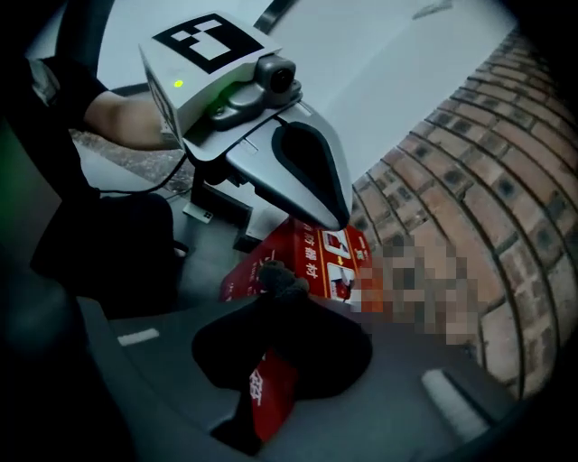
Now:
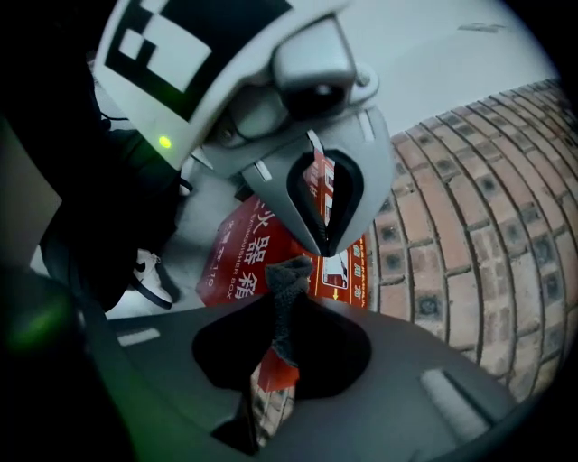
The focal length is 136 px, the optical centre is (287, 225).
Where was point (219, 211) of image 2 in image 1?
[220, 266]
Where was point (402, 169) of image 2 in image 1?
[406, 193]
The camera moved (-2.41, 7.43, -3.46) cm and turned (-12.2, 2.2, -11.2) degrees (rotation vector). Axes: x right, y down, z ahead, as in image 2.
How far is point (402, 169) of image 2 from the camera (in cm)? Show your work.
In image 1: (406, 193)
Lens distortion: too large to triangulate
Depth by eye ~ 27.5 cm
